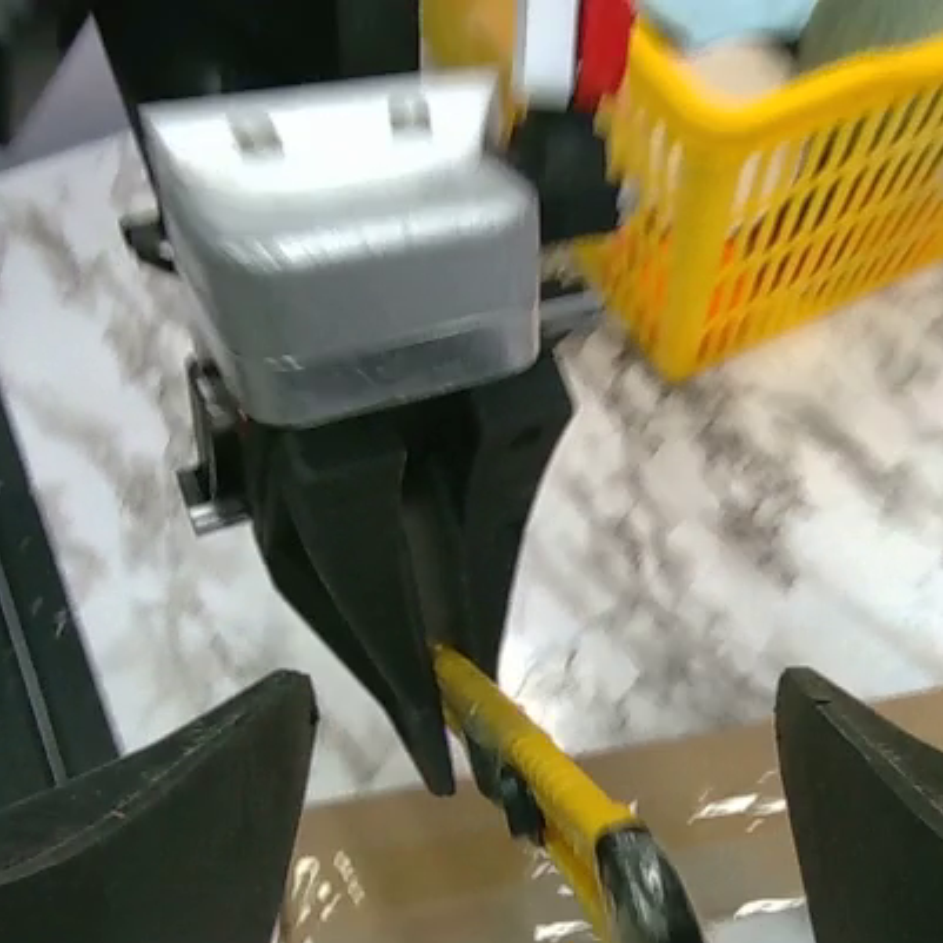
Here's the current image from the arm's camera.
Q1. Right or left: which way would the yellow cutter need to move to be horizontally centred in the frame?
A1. Left.

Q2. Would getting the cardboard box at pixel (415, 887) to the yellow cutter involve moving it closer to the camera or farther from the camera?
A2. Closer.

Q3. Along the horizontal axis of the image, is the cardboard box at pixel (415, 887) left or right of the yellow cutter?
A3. Left.

